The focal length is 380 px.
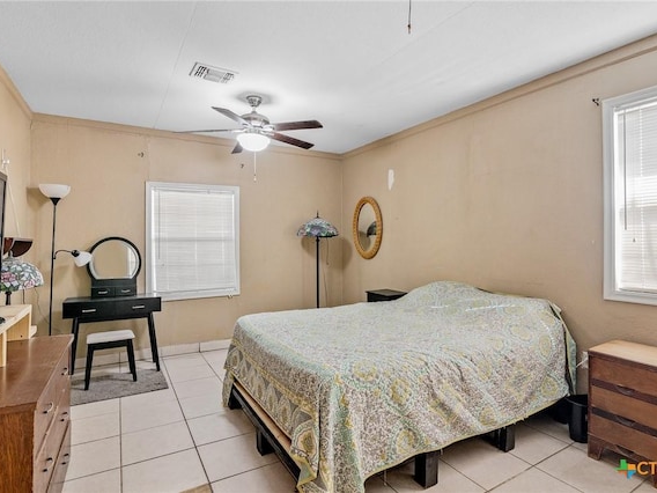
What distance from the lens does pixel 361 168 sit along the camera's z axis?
5.48 metres

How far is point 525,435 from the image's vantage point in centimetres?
268

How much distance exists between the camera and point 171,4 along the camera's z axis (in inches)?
86.7

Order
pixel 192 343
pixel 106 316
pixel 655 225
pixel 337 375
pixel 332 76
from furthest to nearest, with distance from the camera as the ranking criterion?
pixel 192 343 > pixel 106 316 > pixel 332 76 > pixel 655 225 > pixel 337 375

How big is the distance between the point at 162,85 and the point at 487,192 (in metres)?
3.07

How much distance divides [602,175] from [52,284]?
524cm

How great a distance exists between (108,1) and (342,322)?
8.47ft

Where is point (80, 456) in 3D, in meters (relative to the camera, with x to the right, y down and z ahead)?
(-1.61, 1.37, 2.56)

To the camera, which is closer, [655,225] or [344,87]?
[655,225]

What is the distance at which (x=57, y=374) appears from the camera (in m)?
2.00

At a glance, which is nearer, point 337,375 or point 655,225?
point 337,375

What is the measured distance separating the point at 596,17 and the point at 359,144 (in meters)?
3.26

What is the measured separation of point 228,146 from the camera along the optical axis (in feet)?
16.7

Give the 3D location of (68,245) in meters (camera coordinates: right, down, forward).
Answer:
(-2.82, -0.01, 4.29)

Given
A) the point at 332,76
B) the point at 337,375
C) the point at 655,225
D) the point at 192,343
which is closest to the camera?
the point at 337,375

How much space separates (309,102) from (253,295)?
8.91 ft

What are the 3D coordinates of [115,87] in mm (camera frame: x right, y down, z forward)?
(-1840, -1375, 3390)

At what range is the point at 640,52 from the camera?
8.25 feet

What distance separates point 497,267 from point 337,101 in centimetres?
220

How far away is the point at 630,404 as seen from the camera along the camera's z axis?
86.1 inches

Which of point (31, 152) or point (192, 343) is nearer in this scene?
point (31, 152)

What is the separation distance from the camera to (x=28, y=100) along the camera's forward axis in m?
3.70

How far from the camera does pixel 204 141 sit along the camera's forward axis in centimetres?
495
